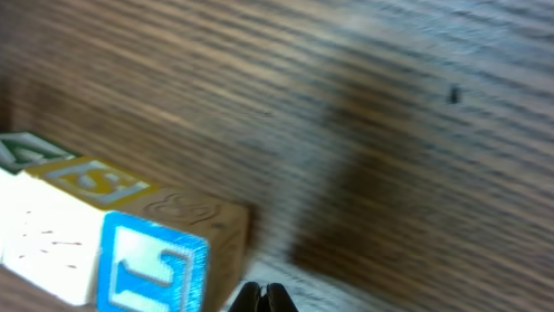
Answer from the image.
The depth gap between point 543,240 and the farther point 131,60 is 22 millimeters.
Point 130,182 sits 112 millimeters from the camera.
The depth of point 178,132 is 114 millimeters.
